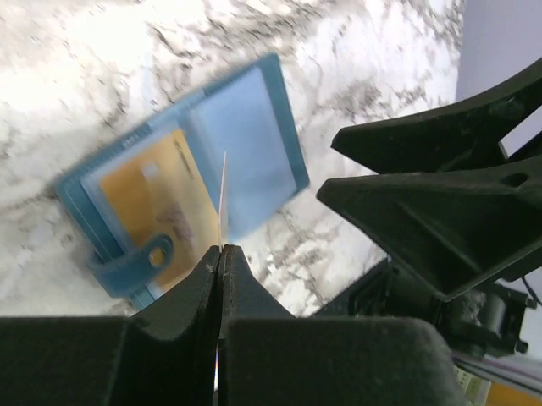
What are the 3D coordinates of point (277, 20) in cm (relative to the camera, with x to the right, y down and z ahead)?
(0.4, -12.9, 26.2)

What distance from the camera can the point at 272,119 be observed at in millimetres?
250

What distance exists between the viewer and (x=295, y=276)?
332 millimetres

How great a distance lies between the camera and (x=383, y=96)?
416 mm

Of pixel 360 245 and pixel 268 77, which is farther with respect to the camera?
pixel 360 245

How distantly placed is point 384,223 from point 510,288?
310 mm

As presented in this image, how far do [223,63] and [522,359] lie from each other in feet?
1.34

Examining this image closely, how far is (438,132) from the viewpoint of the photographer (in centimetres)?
21.8

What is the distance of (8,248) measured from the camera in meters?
0.15

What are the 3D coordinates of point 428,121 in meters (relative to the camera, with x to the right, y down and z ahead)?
(0.089, -0.046, 0.215)

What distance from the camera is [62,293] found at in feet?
0.56

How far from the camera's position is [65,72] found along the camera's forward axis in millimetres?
156

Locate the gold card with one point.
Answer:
(222, 194)

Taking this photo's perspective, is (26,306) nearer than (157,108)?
Yes

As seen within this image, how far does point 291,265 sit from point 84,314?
0.602ft

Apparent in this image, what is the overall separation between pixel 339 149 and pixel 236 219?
0.08 m

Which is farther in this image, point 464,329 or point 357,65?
point 464,329

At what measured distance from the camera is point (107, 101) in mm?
174
